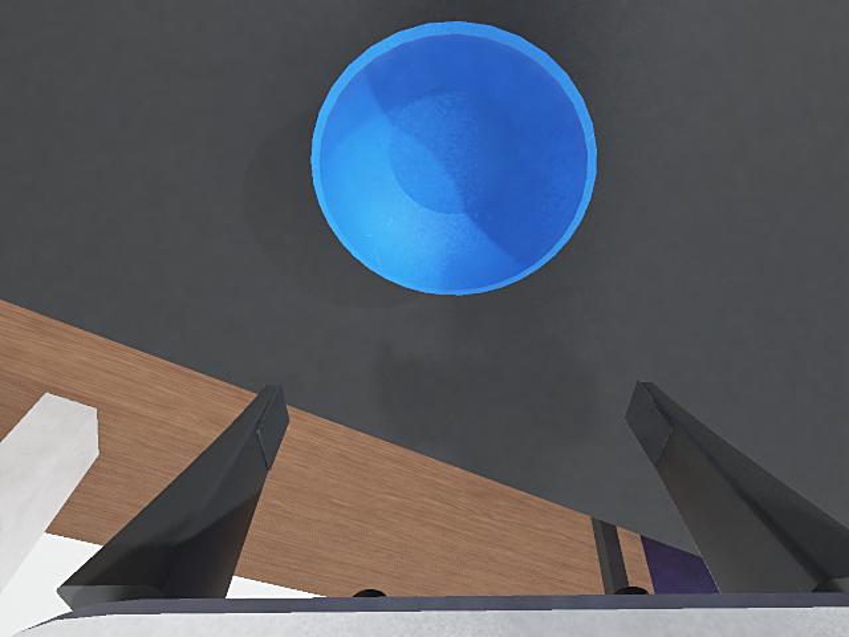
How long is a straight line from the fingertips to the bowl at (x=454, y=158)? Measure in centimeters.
11.2 cm away.
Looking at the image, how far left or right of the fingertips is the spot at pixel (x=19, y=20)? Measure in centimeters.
About 16.7 cm to the left.
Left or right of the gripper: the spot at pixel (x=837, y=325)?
I'm going with right.
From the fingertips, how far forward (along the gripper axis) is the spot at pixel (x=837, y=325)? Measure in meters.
About 0.104 m, forward only.
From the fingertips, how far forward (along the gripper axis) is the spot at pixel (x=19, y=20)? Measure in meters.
Around 0.111 m to go.
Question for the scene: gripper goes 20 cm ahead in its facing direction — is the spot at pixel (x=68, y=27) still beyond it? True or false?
false
